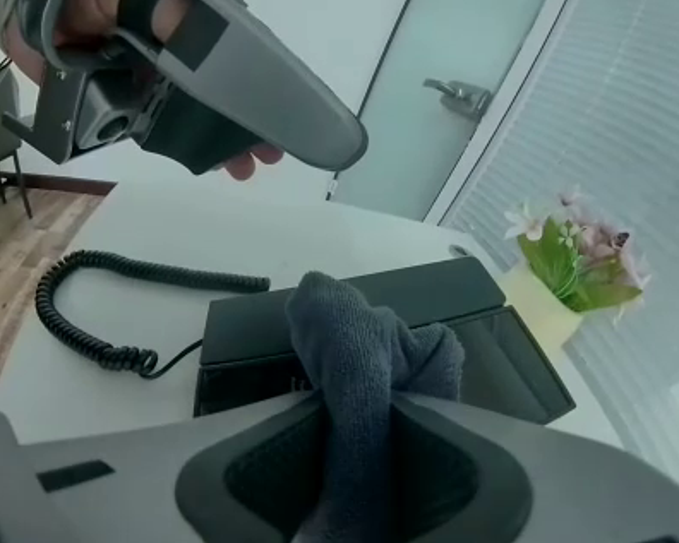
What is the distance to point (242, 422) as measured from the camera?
73 mm

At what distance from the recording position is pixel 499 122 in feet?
1.445

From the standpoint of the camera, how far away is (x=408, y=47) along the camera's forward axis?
2.690 feet

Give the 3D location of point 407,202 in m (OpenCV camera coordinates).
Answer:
(0.211, -0.214, 0.772)

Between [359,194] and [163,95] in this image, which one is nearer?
[163,95]

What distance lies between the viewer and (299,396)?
3.84 inches

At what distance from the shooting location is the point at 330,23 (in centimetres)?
89.7

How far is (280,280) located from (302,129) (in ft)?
0.542

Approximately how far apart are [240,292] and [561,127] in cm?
56.5

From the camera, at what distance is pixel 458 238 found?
0.458 m

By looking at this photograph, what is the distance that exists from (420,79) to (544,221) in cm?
79.1

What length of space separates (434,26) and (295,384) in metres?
1.131

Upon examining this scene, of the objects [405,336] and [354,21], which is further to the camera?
[354,21]

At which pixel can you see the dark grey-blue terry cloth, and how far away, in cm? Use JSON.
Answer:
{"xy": [357, 336], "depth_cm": 9.9}

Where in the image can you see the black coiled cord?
(57,317)

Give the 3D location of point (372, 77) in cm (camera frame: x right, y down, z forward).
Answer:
(15.7, -96.6, 109.3)

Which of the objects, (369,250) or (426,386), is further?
(369,250)

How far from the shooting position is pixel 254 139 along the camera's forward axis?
4.19 inches

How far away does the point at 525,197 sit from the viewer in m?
0.411
